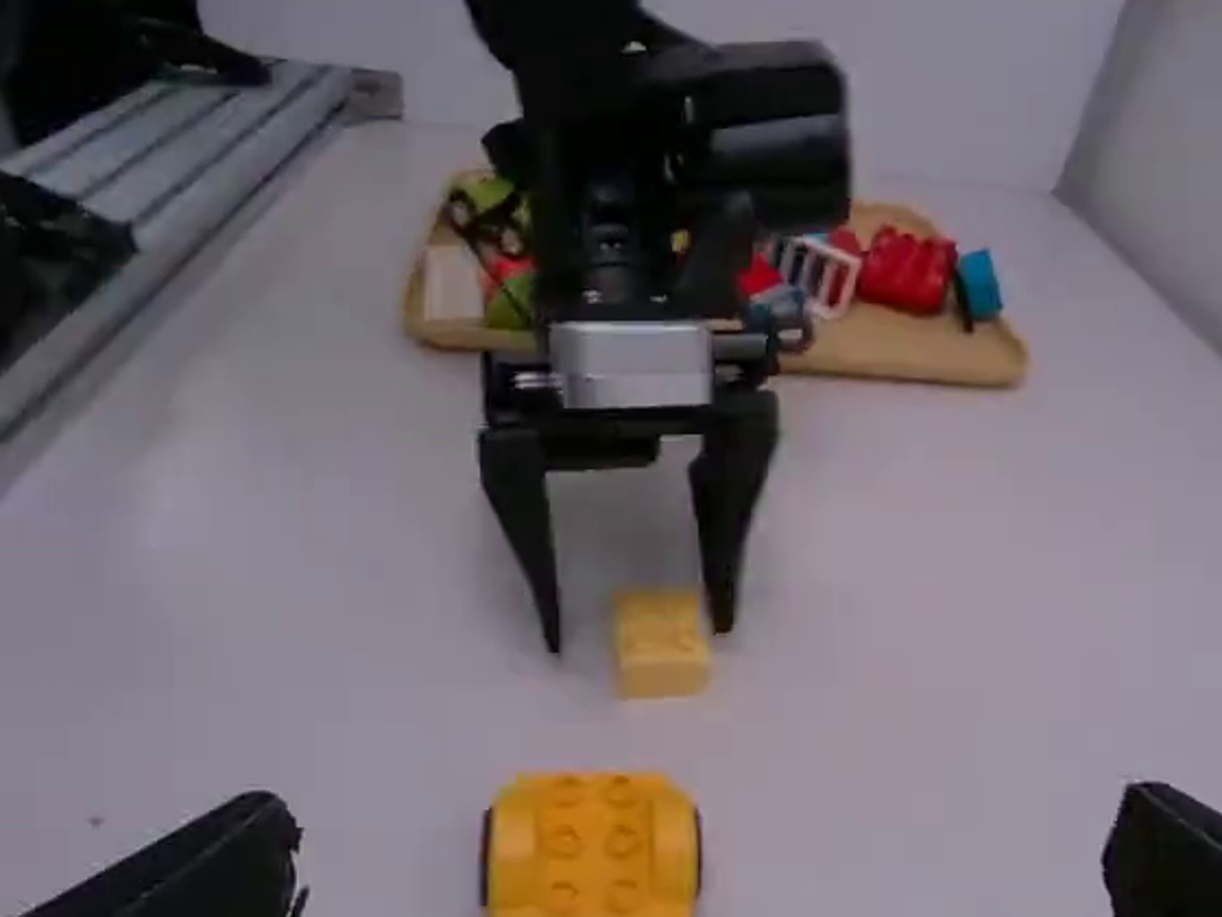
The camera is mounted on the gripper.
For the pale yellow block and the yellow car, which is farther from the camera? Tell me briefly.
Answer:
The pale yellow block lies farther out.
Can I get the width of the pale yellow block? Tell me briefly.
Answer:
That'd be about 3.2 cm.
